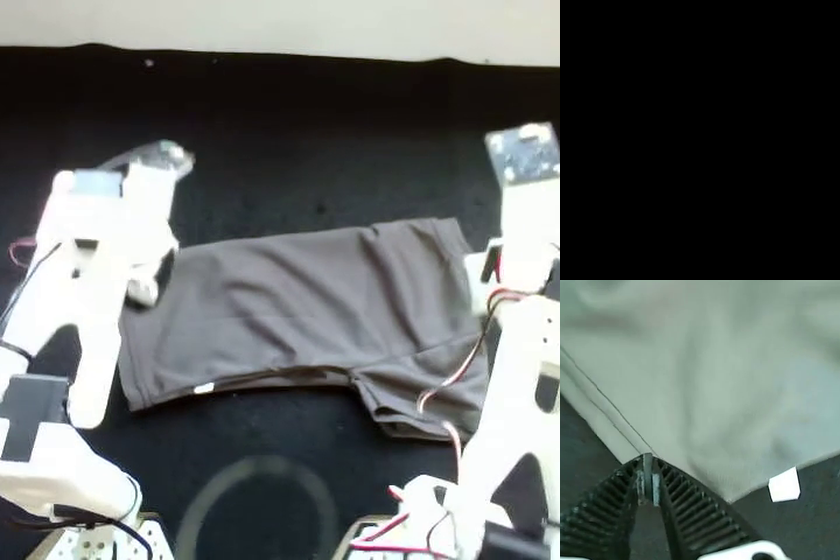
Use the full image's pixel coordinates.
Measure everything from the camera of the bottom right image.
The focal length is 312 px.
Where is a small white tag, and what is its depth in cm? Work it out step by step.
Pixel: (783, 486)
Endpoints: (769, 488), (799, 482)
Apparent span = sqrt((799 - 769)**2 + (488 - 482)**2) = 31 px
Actual span ~ 1.9 cm
Distance from the camera = focal length * actual span / apparent span = 312 * 1.9 / 31 = 19.1 cm
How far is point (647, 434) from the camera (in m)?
0.18
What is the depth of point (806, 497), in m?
0.20
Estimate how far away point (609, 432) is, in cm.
17.4
